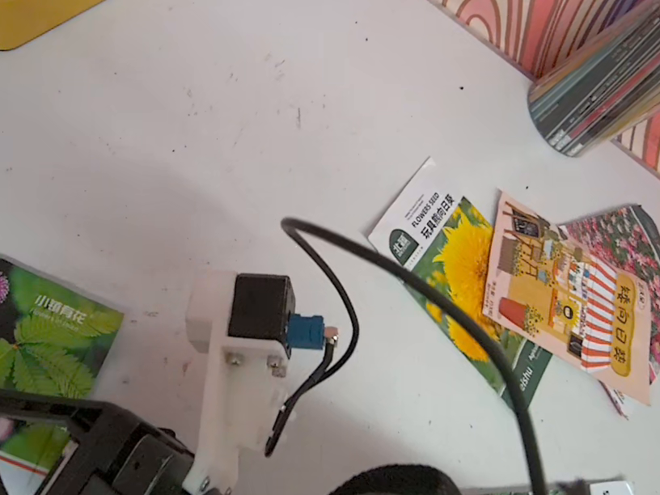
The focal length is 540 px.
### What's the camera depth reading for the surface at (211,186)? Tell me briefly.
Depth: 35.8 cm.

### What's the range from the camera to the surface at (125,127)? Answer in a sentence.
It's 33.9 cm away.

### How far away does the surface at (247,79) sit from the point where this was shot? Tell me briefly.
Depth: 40.1 cm.

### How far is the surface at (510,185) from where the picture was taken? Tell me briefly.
Approximately 51.2 cm.

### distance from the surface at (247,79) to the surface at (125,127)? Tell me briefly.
Roughly 10.4 cm in a straight line.

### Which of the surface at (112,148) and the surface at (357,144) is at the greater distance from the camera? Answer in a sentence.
The surface at (357,144) is deeper.

